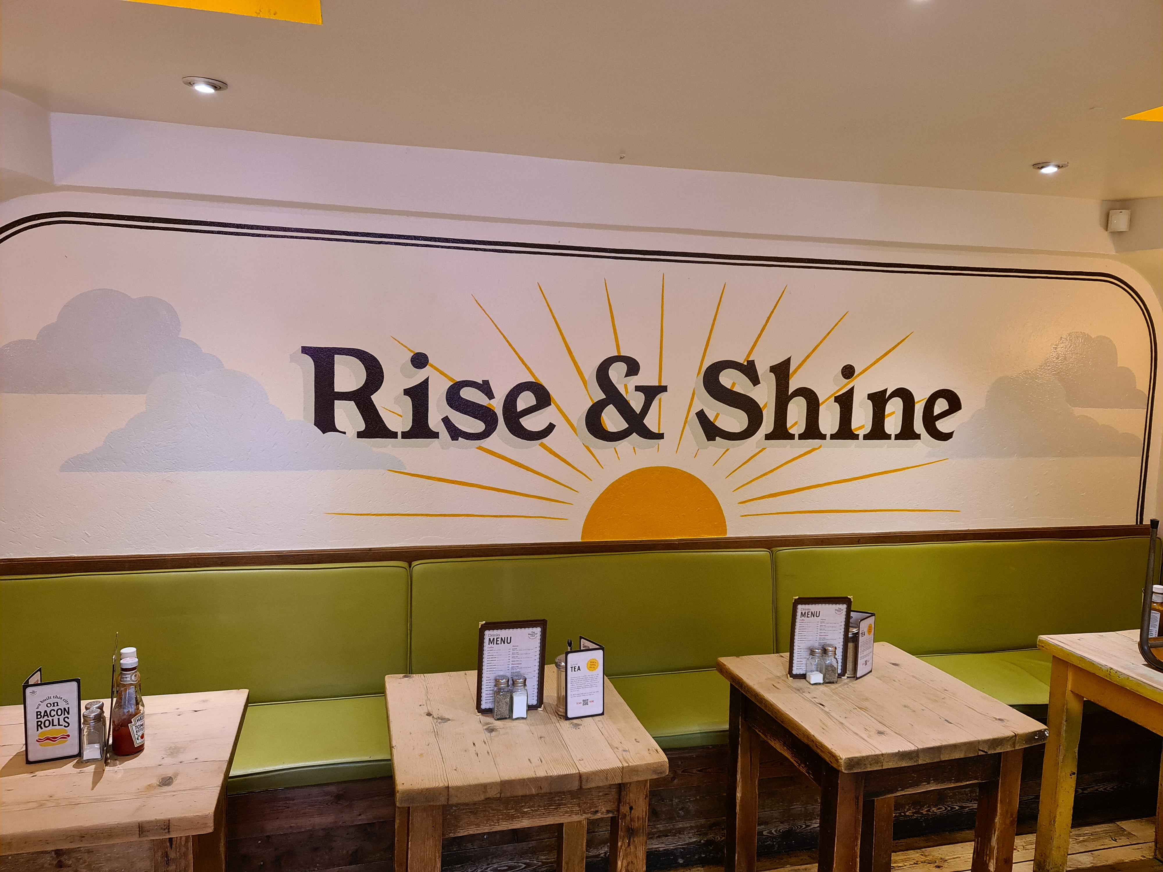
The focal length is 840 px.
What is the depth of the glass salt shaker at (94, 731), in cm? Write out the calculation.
Opposite edges: (94, 700), (94, 761)
Real size: about 13.4 cm
Size in the image = 761 - 700 = 61 px
Distance = focal length * real size / size in the image = 840 * 13.4 / 61 = 184.5 cm
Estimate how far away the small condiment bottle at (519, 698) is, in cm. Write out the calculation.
Opposite edges: (519, 672), (519, 718)
Real size: about 11.5 cm
Size in the image = 718 - 672 = 46 px
Distance = focal length * real size / size in the image = 840 * 11.5 / 46 = 210.0 cm
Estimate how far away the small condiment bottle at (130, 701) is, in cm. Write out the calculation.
Opposite edges: (128, 647), (127, 755)
Real size: about 23.8 cm
Size in the image = sqrt((128 - 127)^2 + (755 - 647)^2) = 108 px
Distance = focal length * real size / size in the image = 840 * 23.8 / 108 = 185.1 cm
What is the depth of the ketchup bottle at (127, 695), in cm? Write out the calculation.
Opposite edges: (128, 647), (127, 755)
Real size: about 24.0 cm
Size in the image = sqrt((128 - 127)^2 + (755 - 647)^2) = 108 px
Distance = focal length * real size / size in the image = 840 * 24.0 / 108 = 186.7 cm
